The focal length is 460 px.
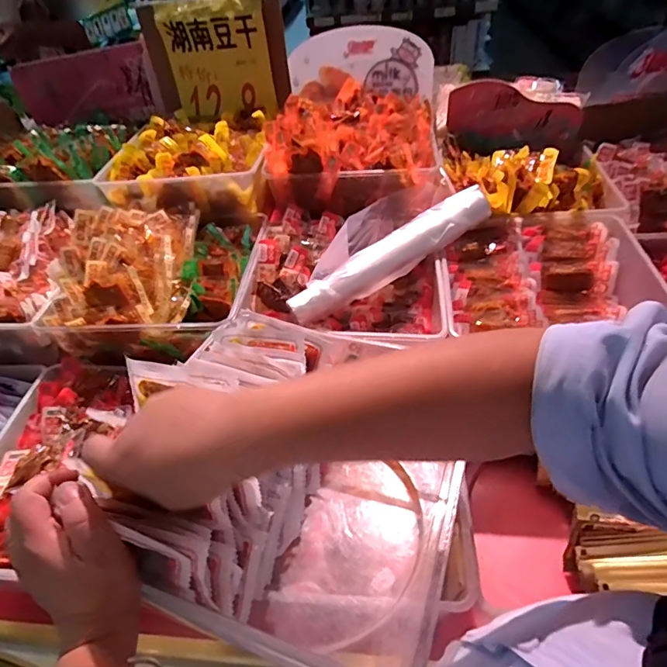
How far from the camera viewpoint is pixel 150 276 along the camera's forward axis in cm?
68.9

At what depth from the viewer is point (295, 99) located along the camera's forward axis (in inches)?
35.09

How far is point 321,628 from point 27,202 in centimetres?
89.5

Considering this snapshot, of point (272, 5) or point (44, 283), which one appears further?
point (272, 5)

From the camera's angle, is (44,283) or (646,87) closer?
(44,283)

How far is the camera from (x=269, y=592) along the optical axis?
1.468ft

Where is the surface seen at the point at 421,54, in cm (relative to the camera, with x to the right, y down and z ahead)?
(17.7, -56.0, 92.9)

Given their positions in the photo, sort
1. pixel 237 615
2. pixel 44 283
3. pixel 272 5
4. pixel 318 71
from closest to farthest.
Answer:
pixel 237 615 → pixel 44 283 → pixel 272 5 → pixel 318 71

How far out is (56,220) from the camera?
860 mm

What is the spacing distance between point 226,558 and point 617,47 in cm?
114.8

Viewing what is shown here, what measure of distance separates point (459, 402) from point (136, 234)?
0.649m

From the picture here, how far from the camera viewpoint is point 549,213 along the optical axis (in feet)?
2.572

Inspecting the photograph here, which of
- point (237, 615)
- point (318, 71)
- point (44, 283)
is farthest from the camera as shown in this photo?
point (318, 71)

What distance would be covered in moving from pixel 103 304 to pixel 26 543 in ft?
1.449

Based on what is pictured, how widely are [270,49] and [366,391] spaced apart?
90.3 cm

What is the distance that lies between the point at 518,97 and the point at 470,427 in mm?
914

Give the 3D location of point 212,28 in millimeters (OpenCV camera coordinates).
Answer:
(-235, -591, 897)

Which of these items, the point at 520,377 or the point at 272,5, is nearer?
the point at 520,377

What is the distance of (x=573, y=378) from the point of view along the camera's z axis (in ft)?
0.764

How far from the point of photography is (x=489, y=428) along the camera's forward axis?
0.814ft

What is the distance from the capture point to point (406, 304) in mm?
750

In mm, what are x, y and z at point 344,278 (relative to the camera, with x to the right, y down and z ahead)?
(17, -82, 692)

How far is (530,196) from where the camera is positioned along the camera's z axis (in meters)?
0.771
